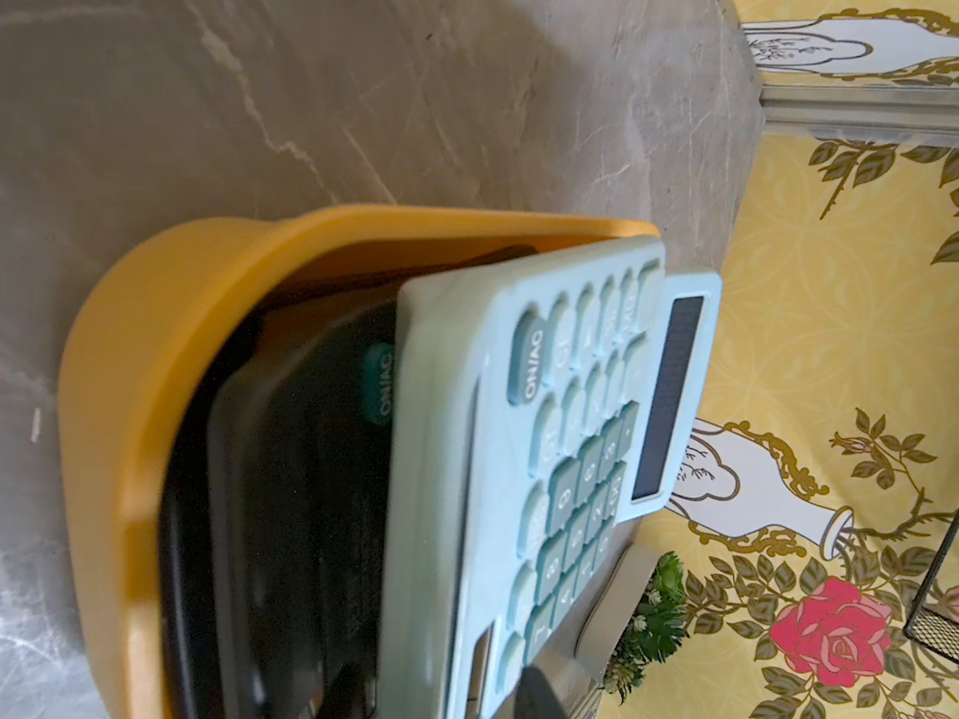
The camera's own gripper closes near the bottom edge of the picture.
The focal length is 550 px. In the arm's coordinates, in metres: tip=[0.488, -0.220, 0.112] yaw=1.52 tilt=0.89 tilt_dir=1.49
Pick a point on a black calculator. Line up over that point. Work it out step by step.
Black calculator: pixel (307, 505)
Spot straight below the gripper: (434, 697)
Gap right in the picture ≈ -0.001 m
Gap up in the picture ≈ 0.026 m
Picture right, in the arm's axes = (cos(yaw), sin(yaw)) = (cos(1.52), sin(1.52)) = (0.051, 0.999)
Picture up, in the arm's axes = (-sin(yaw), cos(yaw)) = (-0.999, 0.051)
Move = gap right · picture right + gap up · picture up = -0.001 · (0.051, 0.999) + 0.026 · (-0.999, 0.051) = (-0.026, 0.000) m
Target = tip + move = (0.488, -0.220) + (-0.026, 0.000) = (0.462, -0.220) m
Distance to move = √((-0.026)² + 0.000²) = 0.026 m
Lined up already (within 0.02 m)? 0.026 ≥ 0.02, so no
